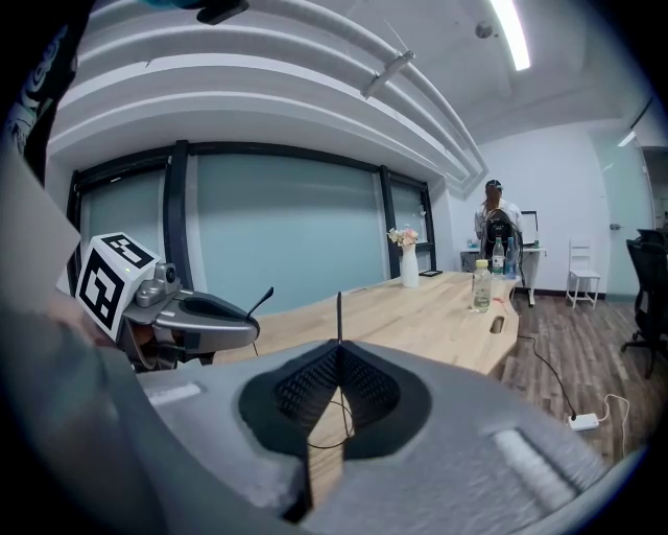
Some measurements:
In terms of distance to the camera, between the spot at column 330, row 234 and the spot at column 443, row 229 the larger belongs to the spot at column 443, row 229.
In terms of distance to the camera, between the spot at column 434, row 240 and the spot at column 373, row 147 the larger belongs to the spot at column 434, row 240.
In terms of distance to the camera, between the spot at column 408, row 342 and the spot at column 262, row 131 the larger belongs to the spot at column 262, row 131.
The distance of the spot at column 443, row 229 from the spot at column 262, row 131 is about 219 cm.
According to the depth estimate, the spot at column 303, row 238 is 115 cm from the camera.
